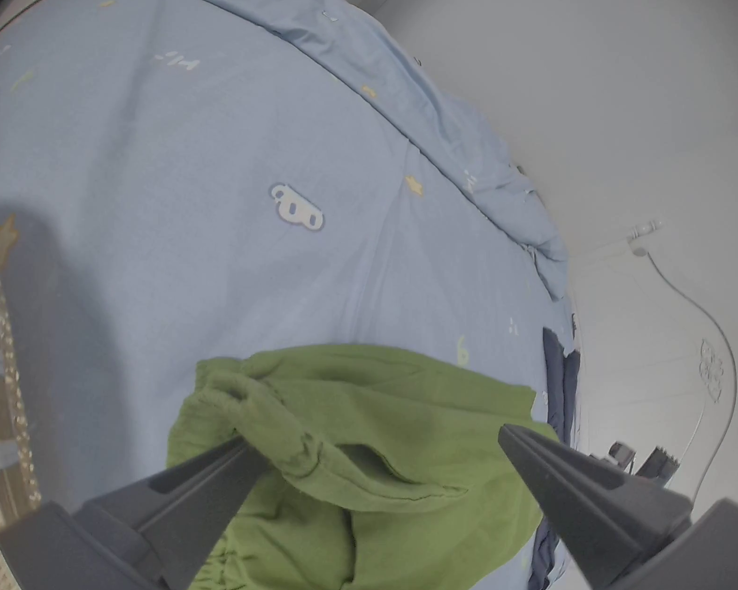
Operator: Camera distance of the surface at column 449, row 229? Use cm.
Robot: 34.4
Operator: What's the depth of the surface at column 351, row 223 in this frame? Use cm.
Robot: 22.6
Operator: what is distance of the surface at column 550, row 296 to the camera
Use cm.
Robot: 68.5
